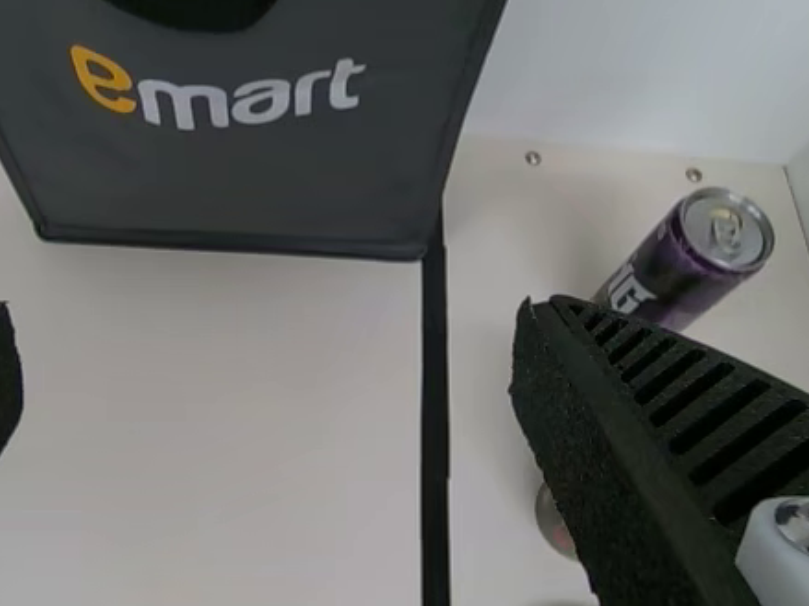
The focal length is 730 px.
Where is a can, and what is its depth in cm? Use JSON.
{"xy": [712, 242], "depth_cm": 40.0}
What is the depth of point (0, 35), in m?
0.352
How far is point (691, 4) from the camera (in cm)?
49.1
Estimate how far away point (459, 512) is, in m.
0.467
